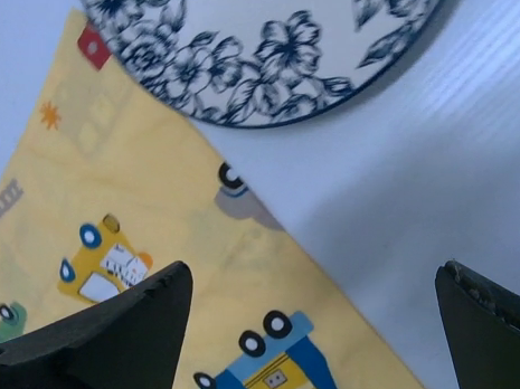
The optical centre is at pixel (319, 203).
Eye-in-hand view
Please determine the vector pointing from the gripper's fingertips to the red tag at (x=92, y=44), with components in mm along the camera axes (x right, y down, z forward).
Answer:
(-138, -121, 119)
